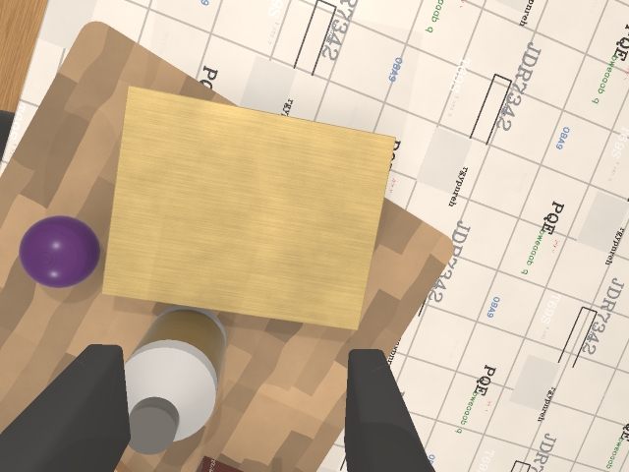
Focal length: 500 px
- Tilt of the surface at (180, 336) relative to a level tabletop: 90 deg
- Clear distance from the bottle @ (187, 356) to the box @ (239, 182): 1cm
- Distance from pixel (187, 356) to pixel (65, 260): 12cm
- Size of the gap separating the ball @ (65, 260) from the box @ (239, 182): 1cm
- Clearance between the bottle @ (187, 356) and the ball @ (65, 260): 6cm
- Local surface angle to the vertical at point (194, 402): 36 deg
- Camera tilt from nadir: 10 deg
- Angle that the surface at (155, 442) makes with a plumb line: 90 deg
